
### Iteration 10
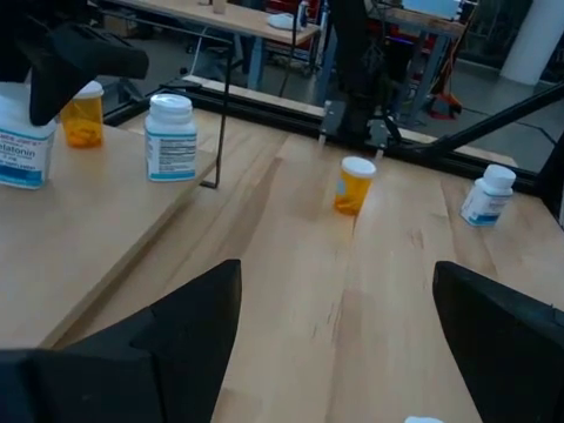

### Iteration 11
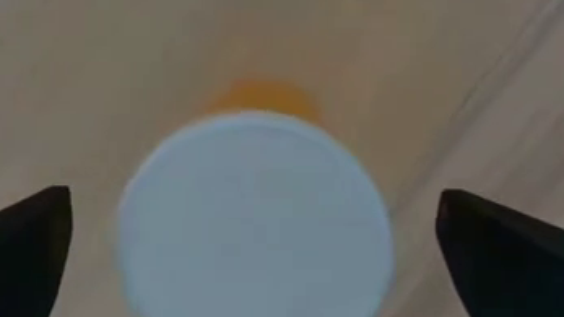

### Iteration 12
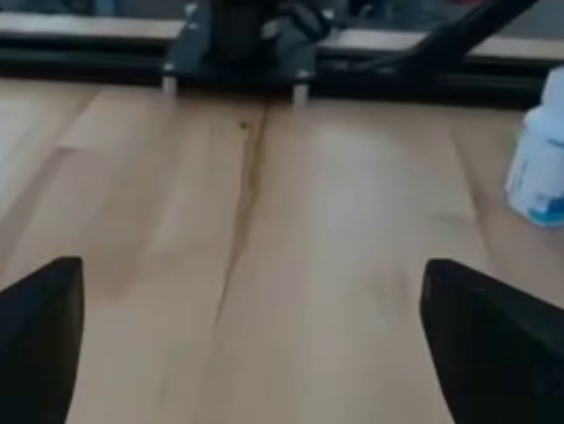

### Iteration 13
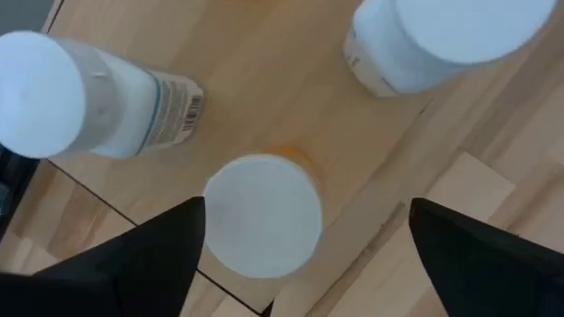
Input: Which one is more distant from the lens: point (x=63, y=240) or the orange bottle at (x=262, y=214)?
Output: Point (x=63, y=240)
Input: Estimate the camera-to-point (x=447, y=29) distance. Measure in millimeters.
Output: 77 millimeters
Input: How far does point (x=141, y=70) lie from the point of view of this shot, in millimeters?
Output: 123 millimeters
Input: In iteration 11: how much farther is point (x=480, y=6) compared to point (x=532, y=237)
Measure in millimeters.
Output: 48 millimeters
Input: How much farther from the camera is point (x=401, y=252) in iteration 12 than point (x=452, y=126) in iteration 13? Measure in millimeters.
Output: 176 millimeters
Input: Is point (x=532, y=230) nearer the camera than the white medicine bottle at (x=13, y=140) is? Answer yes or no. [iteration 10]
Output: No
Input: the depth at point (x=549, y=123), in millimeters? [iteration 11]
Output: 192 millimeters
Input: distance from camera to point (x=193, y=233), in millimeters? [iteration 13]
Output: 94 millimeters
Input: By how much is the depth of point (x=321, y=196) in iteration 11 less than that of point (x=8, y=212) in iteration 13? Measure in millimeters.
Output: 171 millimeters
